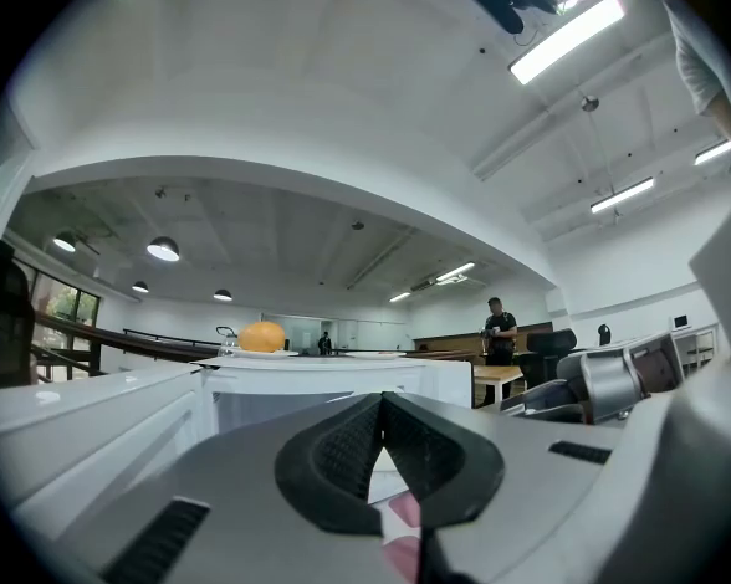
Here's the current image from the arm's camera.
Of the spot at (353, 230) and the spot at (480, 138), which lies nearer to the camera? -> Comparing the spot at (353, 230) with the spot at (480, 138), the nearer to the camera is the spot at (480, 138).
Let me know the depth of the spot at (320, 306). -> The spot at (320, 306) is at a depth of 5.36 m.
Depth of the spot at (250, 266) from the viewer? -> The distance from the camera to the spot at (250, 266) is 4.63 m.
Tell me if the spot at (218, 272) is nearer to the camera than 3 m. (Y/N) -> N
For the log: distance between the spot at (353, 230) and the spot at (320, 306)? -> As the crow flies, the spot at (353, 230) to the spot at (320, 306) is 2.68 m.
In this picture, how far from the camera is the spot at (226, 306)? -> By my estimate, the spot at (226, 306) is 4.47 m from the camera.
